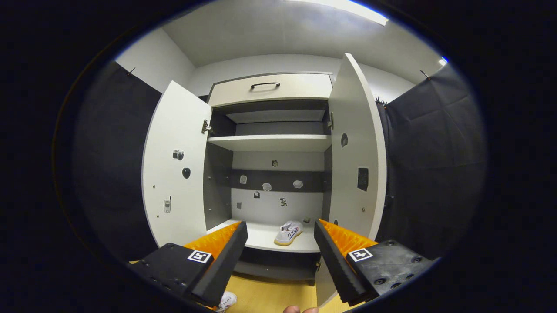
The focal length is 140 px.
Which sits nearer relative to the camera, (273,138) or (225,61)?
(273,138)

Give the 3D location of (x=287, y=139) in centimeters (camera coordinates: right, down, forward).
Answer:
(3.0, -8.1, 48.2)

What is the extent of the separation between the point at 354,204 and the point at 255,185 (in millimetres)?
577

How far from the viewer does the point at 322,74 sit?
0.468m

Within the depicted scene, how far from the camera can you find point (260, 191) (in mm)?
723

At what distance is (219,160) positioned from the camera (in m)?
0.612

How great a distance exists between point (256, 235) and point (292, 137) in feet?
1.529

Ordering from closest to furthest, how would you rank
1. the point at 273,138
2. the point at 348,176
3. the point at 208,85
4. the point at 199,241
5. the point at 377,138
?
the point at 199,241 < the point at 377,138 < the point at 348,176 < the point at 273,138 < the point at 208,85

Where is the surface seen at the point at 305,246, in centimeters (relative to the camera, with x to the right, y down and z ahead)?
(9.6, 35.9, 41.4)

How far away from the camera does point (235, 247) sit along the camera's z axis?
96 millimetres

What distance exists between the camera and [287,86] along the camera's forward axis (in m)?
0.472

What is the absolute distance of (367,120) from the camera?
184mm

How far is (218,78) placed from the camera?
1.334 m

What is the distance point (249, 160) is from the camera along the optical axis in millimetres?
761

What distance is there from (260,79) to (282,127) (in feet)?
1.076

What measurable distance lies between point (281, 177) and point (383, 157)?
589 mm

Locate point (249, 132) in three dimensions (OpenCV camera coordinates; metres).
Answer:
(-0.173, -0.176, 0.774)

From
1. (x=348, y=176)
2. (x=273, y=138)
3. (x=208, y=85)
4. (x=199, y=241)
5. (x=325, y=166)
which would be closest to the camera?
(x=199, y=241)

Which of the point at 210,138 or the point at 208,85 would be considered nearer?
the point at 210,138

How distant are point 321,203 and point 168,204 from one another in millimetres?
665

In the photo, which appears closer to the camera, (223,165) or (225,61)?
(223,165)

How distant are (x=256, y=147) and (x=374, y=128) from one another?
545 mm

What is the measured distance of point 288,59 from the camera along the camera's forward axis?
1.329 meters
